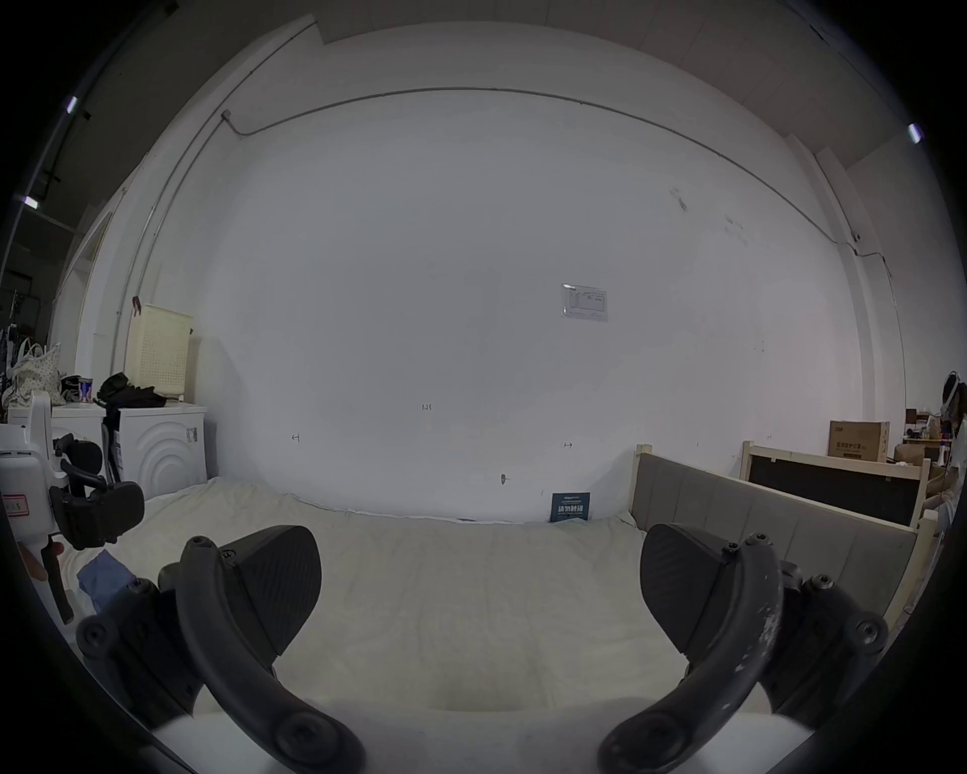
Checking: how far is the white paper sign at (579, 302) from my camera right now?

Roughly 120.0 cm

